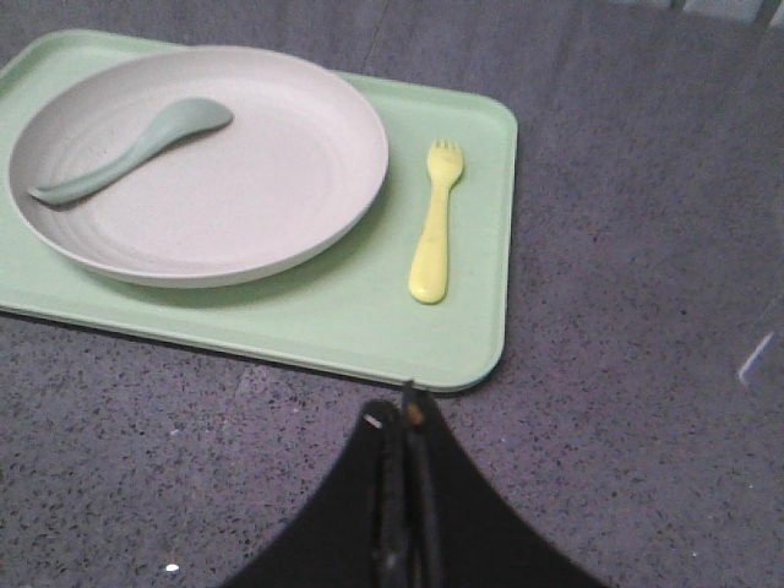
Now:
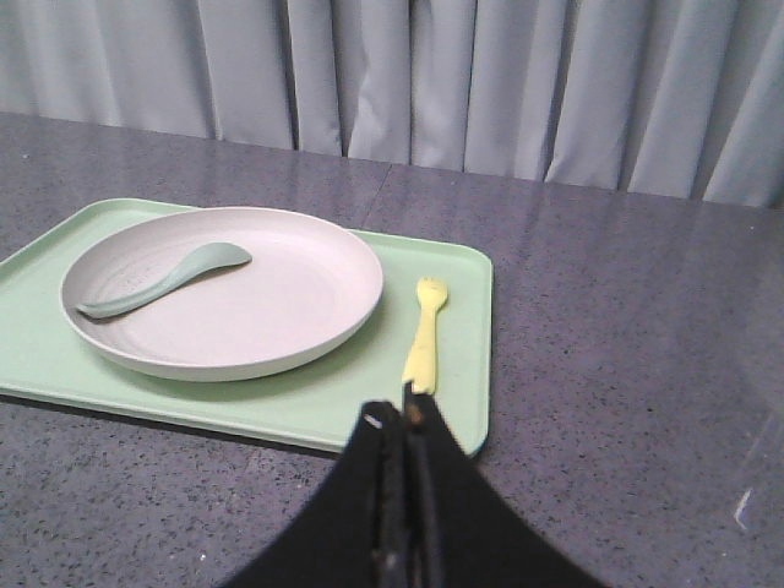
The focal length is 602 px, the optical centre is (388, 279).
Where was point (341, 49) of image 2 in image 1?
out of view
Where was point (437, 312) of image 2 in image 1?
[451, 190]
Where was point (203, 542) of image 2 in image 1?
[193, 477]
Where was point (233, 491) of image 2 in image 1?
[223, 417]
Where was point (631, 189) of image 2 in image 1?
[686, 8]
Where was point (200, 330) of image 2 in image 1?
[178, 214]
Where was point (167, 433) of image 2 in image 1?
[148, 346]
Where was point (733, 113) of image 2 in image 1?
out of view
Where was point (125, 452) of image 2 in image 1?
[103, 371]
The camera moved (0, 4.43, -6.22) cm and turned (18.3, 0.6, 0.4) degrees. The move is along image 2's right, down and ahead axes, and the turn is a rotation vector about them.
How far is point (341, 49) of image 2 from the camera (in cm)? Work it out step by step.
In image 1: out of view, so can't triangulate
Estimated depth ≈ 74.6 cm
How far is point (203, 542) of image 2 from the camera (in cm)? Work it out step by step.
In image 1: (193, 477)
Lens distortion: small
Corrected for the turn = (193, 477) rotated by (-18.3, -0.6, -0.4) degrees = (152, 728)
Parallax in y = 728 - 542 = 186 px
Pixels from centre = 728 - 279 = 449 px
Depth = (focal length · move down - pixels from centre · move ahead) / parallax = (602 · 4.43 - 449 · (-6.22)) / 186 = (2666.86 - (-2792.78)) / 186 = 5459.64 / 186 = 29.4 cm
